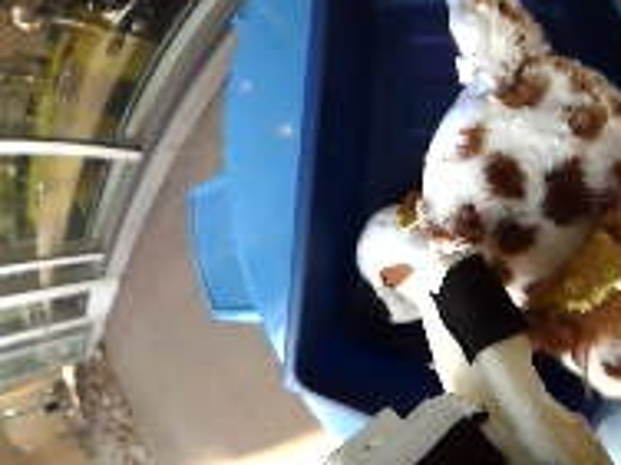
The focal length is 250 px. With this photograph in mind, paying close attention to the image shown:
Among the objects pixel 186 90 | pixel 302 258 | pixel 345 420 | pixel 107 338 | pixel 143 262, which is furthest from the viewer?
pixel 107 338

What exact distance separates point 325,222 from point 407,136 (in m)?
0.11

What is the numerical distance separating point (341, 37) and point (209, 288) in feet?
2.63

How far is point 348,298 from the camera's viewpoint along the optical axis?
23.6cm

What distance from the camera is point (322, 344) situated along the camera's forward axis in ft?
0.68

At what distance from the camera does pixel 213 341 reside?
57.99 inches

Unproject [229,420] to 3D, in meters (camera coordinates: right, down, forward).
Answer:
(-0.572, 1.369, 1.471)

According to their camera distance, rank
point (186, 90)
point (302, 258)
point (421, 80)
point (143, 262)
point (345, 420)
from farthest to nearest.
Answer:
point (143, 262) > point (186, 90) > point (345, 420) > point (421, 80) > point (302, 258)

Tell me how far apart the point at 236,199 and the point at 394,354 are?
0.26 m

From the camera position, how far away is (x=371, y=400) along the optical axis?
15.8 cm

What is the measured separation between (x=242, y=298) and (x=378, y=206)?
61.5 centimetres

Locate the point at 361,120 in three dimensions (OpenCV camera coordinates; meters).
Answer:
(0.046, -0.100, 0.214)

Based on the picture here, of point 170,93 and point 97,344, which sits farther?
point 97,344

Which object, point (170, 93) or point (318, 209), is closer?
point (318, 209)

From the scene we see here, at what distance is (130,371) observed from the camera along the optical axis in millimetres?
2271

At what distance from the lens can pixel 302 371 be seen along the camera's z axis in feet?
0.59

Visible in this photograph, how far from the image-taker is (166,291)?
5.550 ft

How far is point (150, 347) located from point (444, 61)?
2672 mm

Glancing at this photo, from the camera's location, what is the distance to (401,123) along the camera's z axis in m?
0.21

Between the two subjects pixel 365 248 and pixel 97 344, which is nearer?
pixel 365 248

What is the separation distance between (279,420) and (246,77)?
5.397 feet

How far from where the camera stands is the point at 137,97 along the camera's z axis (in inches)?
50.16

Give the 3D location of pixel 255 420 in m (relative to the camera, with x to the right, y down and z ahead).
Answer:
(-0.338, 1.225, 1.346)
